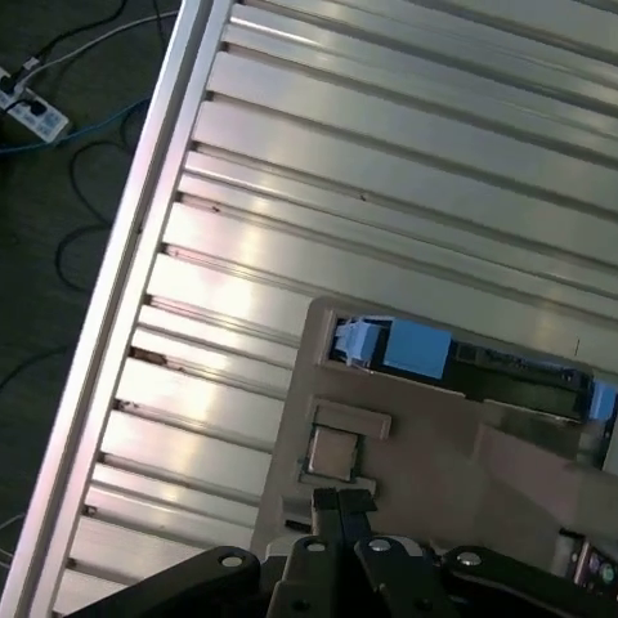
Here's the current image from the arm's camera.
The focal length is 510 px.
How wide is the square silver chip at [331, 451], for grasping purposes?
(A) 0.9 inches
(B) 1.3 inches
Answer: B
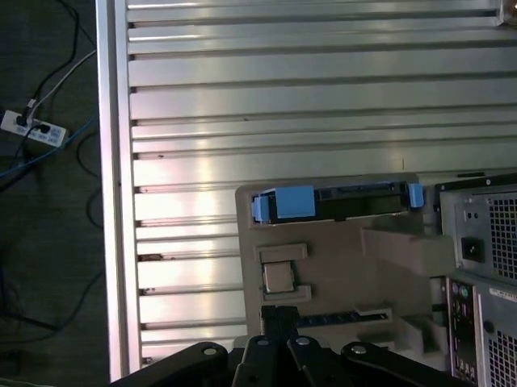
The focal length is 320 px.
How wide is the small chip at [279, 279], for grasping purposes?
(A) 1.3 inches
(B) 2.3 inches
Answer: A
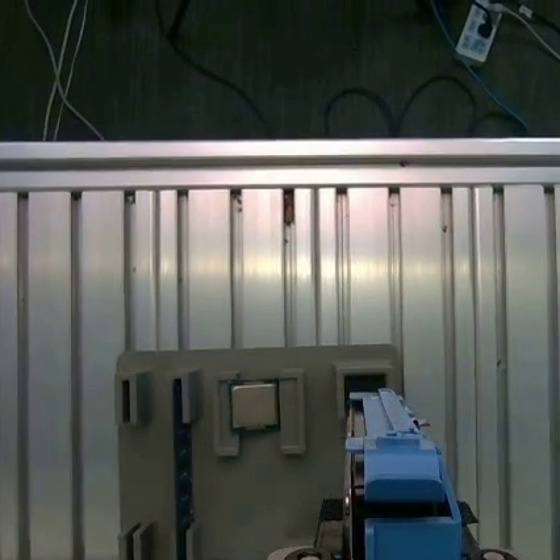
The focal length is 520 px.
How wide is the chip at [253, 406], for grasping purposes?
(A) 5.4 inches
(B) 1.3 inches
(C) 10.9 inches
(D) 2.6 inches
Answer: B
